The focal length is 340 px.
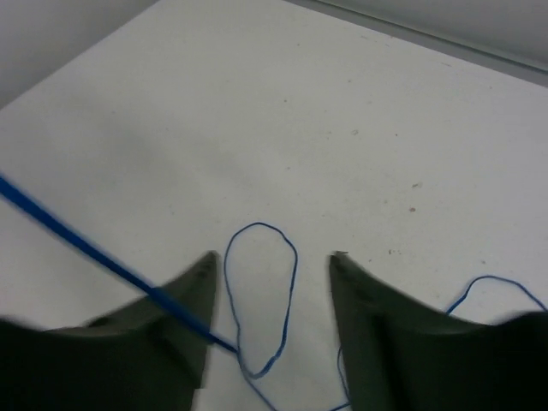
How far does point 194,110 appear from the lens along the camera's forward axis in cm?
42.4

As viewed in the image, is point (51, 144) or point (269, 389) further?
point (51, 144)

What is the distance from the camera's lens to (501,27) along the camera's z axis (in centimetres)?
40.8

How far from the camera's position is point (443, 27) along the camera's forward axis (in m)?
0.454

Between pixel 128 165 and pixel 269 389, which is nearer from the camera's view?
pixel 269 389

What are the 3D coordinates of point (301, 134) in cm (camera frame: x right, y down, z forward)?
(2.6, -8.2, 37.3)

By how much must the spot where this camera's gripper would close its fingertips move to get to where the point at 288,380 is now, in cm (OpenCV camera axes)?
(0.9, 10.6, 10.2)

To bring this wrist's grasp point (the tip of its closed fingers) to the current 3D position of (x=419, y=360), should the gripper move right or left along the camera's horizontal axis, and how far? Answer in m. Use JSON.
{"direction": "right", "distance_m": 0.026}

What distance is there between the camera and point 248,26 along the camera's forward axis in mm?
499

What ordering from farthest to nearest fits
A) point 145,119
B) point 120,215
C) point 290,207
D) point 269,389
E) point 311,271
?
point 145,119, point 120,215, point 290,207, point 311,271, point 269,389

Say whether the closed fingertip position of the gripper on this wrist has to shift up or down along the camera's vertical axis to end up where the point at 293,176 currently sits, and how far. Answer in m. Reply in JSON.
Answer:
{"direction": "up", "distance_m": 0.055}

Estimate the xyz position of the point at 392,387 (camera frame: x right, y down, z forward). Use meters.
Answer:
(0.025, 0.039, 0.072)

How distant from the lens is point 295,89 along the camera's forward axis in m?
0.412

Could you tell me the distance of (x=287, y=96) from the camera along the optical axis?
40.8cm

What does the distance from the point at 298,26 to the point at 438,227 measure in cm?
35.3

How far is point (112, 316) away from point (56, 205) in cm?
37.3

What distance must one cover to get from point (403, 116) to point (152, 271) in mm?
302

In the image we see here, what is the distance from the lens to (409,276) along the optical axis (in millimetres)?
274

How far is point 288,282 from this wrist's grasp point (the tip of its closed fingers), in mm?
148

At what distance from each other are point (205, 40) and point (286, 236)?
0.354 m

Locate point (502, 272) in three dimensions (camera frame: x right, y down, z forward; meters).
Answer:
(0.176, 0.051, 0.263)

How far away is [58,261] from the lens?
343 millimetres

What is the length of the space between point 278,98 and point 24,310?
0.349 metres

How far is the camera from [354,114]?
14.73 inches

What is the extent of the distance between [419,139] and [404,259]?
0.133m

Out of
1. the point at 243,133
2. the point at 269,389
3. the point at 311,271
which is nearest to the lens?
the point at 269,389

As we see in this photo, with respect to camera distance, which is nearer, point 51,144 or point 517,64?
point 517,64
